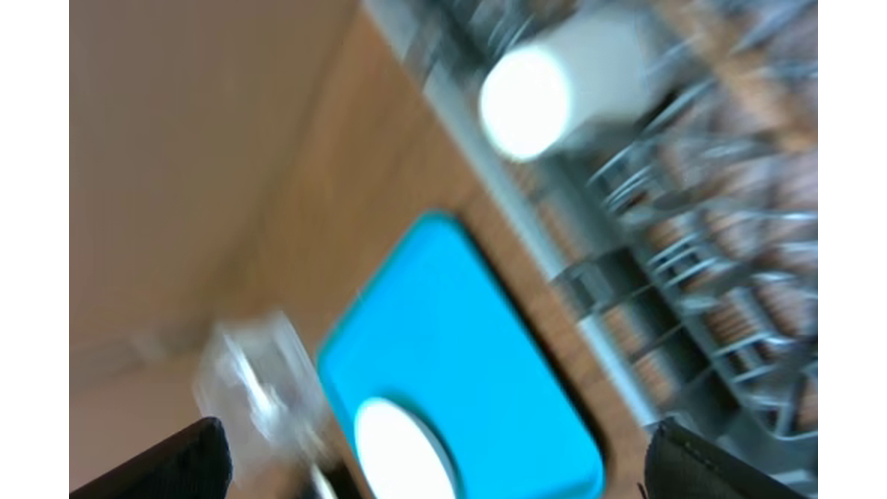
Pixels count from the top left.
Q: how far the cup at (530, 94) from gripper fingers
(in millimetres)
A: approximately 223 mm
